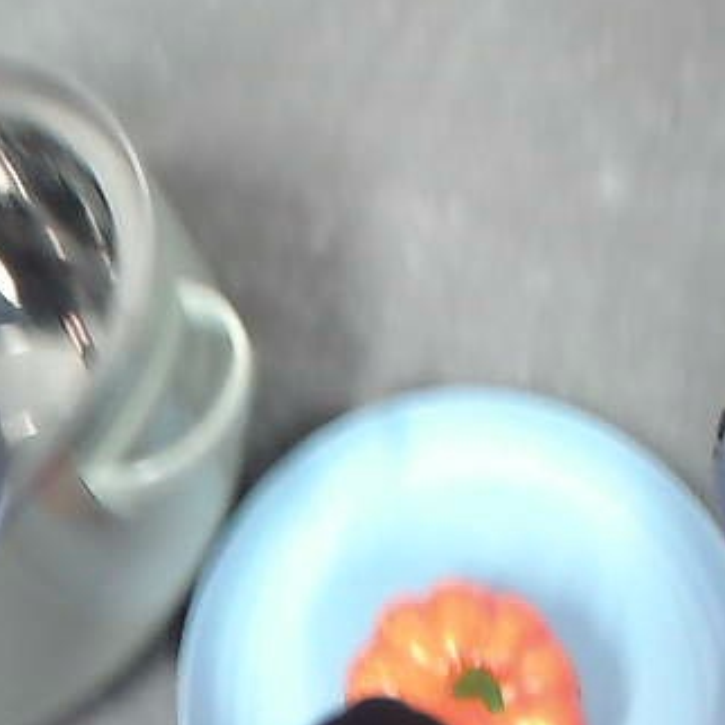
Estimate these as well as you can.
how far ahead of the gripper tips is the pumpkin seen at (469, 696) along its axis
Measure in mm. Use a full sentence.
In the gripper's forward direction, the gap from the tips to the pumpkin seen at (469, 696) measures 119 mm.
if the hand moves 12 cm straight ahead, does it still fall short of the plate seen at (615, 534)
yes
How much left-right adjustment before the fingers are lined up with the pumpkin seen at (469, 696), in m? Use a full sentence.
Relative to the jaws, the side-to-side position of the pumpkin seen at (469, 696) is 0.032 m right.
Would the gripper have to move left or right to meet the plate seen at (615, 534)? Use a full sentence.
The lateral correction needed for the plate seen at (615, 534) is to the right.
